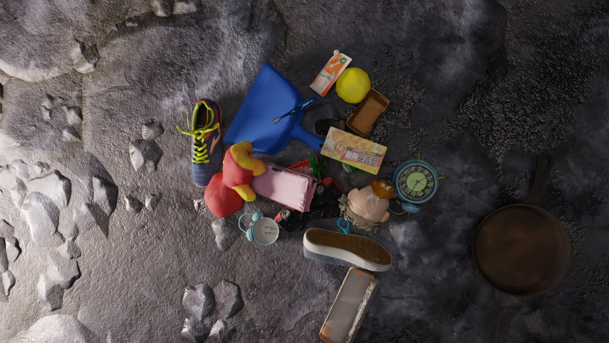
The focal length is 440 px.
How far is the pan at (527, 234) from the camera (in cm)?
107.7
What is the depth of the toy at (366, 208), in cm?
110.2
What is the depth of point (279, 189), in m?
1.097
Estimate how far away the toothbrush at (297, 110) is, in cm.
111.7
